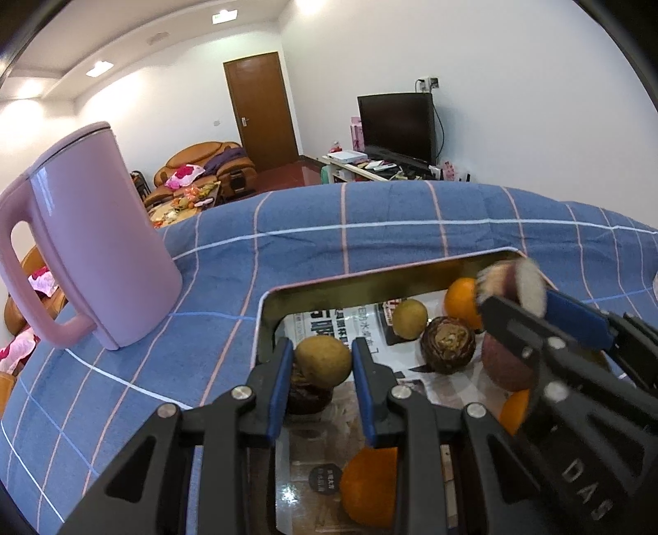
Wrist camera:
> From the camera's view, is it untrue that the yellow-green fruit at (323, 357) is not to the right of the tall pink plastic kettle?
yes
> Pushing it toward the image centre, which direction does the tall pink plastic kettle go: left or right?
right
> Turn the image upside down: which of the tall pink plastic kettle or the yellow-green fruit at (323, 357) would now appear lower?
the tall pink plastic kettle
